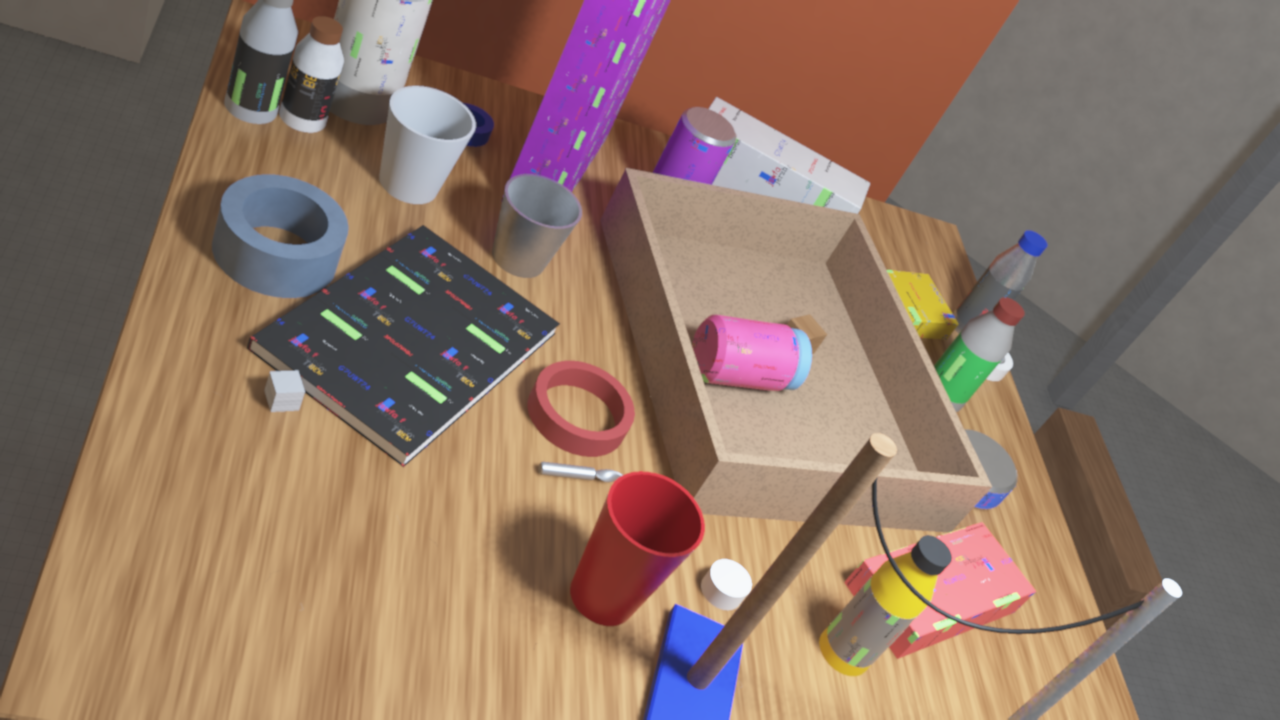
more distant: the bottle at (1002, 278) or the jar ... bottle
